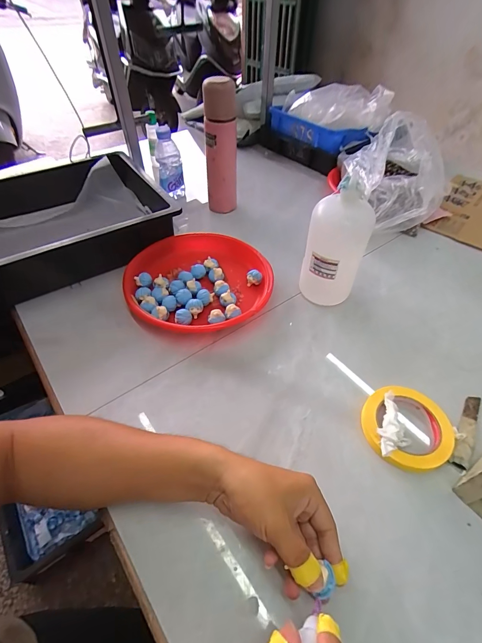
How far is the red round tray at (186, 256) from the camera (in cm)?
59.8
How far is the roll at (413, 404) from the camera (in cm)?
43.1
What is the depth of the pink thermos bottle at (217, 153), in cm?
70.2
